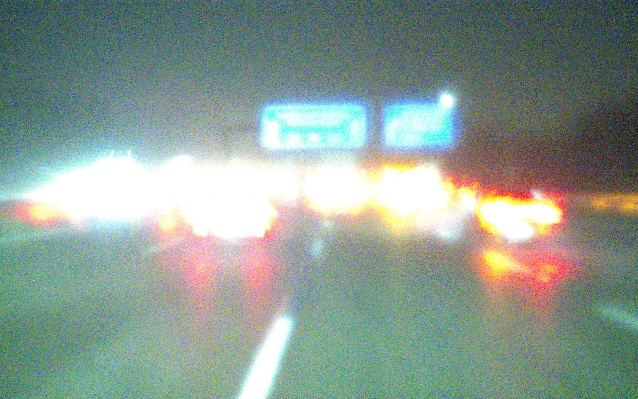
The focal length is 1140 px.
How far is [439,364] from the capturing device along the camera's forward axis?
9530mm

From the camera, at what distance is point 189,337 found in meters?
11.0

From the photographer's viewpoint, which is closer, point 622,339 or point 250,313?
point 622,339

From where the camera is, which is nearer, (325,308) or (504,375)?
(504,375)

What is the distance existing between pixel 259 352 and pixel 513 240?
16590 millimetres

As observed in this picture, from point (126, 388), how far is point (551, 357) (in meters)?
3.78

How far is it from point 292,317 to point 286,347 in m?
1.83

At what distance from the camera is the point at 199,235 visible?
24.3m

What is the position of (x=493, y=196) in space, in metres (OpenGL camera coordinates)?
(6.87, -0.02, -44.24)

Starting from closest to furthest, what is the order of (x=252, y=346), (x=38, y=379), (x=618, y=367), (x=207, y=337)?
(x=38, y=379)
(x=618, y=367)
(x=252, y=346)
(x=207, y=337)

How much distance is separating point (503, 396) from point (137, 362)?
3145mm

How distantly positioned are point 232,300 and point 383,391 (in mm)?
6197

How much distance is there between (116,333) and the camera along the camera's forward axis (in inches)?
432

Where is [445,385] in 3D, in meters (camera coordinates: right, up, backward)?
(0.97, -1.42, -8.58)

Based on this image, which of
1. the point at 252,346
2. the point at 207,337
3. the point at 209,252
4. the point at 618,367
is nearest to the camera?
the point at 618,367

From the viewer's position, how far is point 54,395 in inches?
311

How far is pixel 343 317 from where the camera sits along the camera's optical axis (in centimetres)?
1256

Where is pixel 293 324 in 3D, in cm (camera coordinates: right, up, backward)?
(-25, -135, -1201)

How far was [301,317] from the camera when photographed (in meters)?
12.4

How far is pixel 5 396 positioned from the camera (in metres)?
7.98

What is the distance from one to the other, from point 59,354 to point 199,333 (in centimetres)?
181

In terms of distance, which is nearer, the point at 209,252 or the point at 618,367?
the point at 618,367

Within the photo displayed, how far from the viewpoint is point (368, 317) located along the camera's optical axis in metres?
12.6
